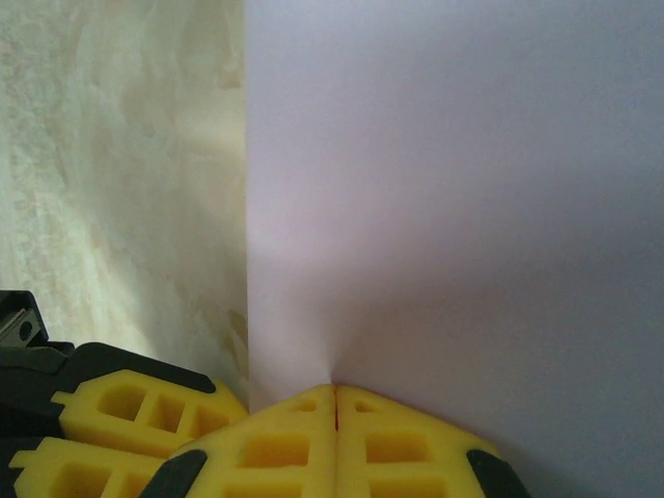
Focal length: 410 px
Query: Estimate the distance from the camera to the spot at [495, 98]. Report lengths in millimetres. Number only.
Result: 63
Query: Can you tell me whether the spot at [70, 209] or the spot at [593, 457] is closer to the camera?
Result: spot at [593, 457]
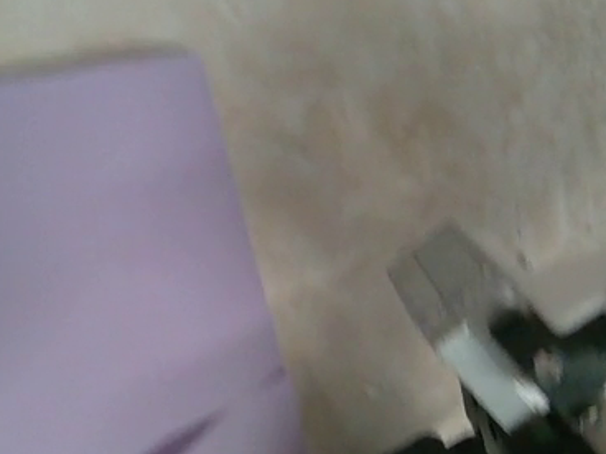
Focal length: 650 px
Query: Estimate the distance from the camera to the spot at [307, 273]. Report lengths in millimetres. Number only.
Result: 223
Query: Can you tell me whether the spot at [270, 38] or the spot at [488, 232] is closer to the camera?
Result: spot at [270, 38]
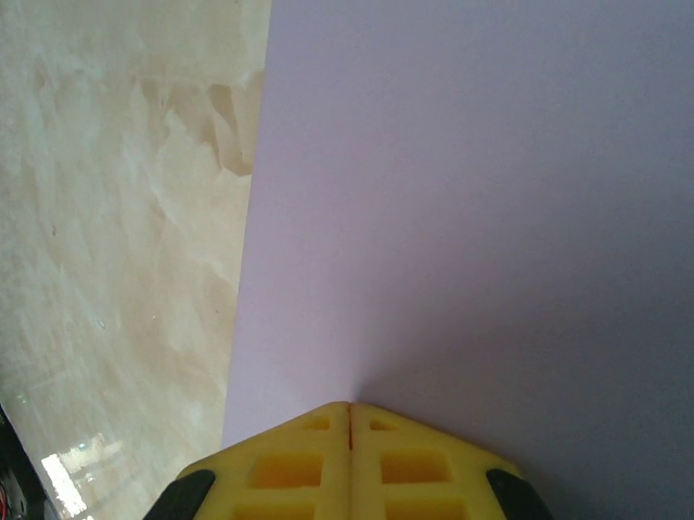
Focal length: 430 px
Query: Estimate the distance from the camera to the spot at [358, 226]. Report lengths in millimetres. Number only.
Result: 86
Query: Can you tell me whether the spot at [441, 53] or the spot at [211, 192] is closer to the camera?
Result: spot at [441, 53]
